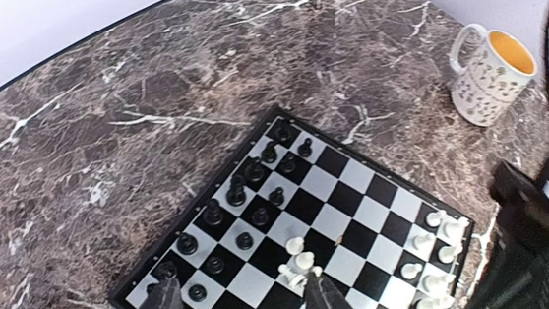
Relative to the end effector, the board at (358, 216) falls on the right.
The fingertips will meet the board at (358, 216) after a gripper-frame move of 121 mm right, 135 mm down and 186 mm forward.
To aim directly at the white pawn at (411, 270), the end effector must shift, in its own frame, down.
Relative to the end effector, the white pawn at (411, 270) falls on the right.
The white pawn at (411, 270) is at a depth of 274 mm.
